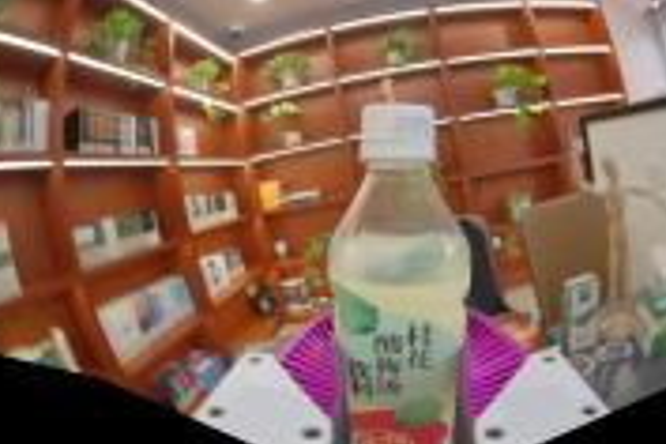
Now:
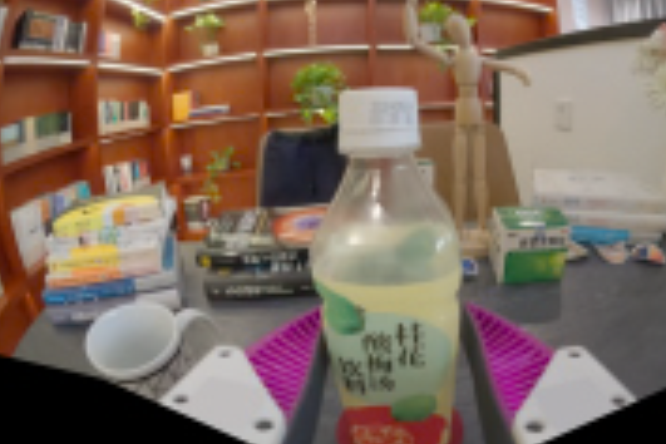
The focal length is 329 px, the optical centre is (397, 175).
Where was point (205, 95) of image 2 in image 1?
[292, 183]
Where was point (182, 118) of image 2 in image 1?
[272, 206]
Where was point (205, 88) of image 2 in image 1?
[291, 176]
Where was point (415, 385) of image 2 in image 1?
moved
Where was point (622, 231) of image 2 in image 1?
out of view
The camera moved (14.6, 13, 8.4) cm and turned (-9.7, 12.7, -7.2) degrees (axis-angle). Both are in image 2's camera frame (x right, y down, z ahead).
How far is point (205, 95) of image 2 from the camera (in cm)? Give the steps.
Match in image 1: (292, 183)
Lens distortion: too large to triangulate
Estimated depth ≈ 220.2 cm
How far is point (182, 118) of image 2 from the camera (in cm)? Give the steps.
Match in image 1: (272, 206)
Lens distortion: too large to triangulate
Estimated depth ≈ 208.8 cm
